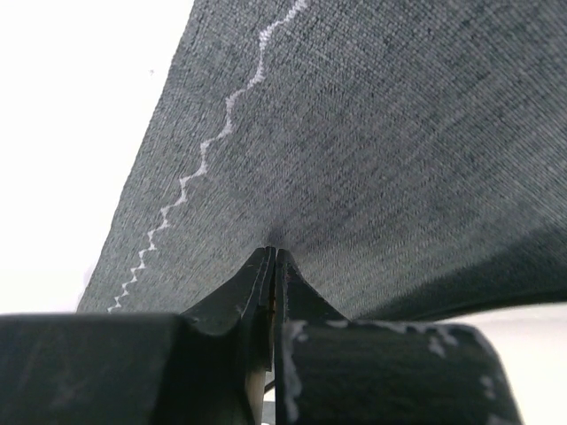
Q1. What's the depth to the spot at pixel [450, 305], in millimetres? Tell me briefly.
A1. Maybe 159 mm.

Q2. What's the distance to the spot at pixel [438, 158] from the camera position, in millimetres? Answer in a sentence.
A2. It's 105 mm away.

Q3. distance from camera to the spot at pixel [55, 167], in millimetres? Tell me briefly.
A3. Roughly 144 mm from the viewpoint.

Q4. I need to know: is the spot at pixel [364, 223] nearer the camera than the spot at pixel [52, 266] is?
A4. yep

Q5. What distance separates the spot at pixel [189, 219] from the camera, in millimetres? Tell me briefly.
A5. Estimated at 151 mm.

